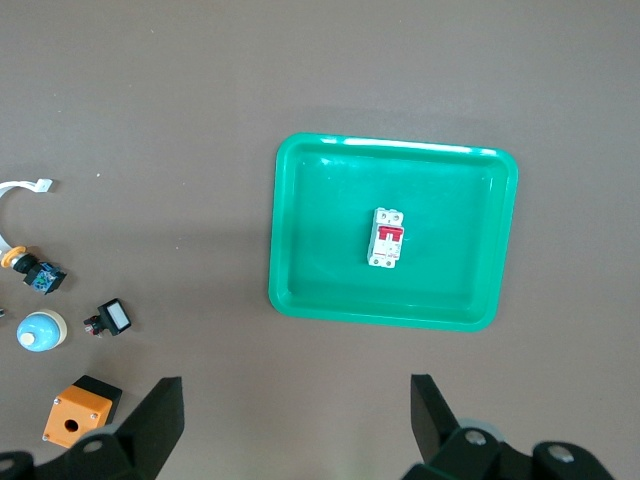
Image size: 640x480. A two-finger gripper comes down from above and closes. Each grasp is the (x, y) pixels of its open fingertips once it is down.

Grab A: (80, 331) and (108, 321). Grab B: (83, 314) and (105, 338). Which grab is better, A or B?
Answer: B

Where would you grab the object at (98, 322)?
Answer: [[98, 294], [124, 341]]

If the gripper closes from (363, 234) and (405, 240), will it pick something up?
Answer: Yes

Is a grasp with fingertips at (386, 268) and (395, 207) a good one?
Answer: Yes

